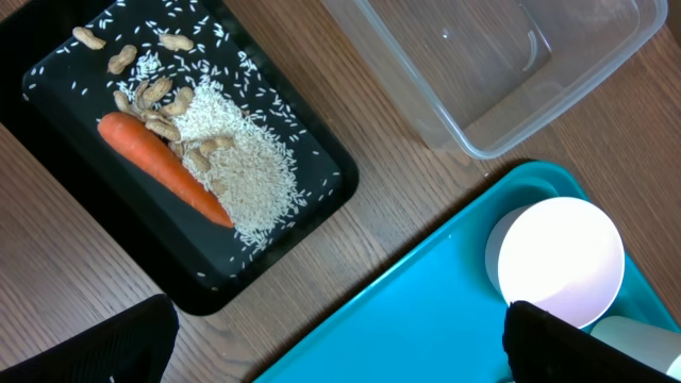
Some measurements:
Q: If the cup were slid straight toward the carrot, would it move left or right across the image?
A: left
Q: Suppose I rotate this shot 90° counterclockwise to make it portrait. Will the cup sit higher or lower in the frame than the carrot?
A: higher
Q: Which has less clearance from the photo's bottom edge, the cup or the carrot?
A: the cup
